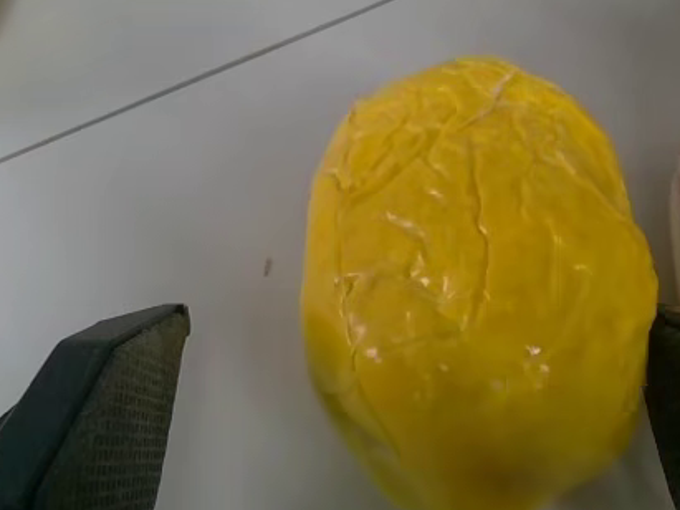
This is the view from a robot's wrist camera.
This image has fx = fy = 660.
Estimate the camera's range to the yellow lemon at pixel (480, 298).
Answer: 7.5 cm
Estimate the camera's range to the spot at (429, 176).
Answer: 8.4 cm
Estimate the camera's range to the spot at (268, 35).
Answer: 16.9 cm
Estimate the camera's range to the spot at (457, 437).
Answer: 7.5 cm
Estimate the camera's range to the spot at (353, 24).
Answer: 16.9 cm
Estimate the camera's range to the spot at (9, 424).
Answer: 6.5 cm
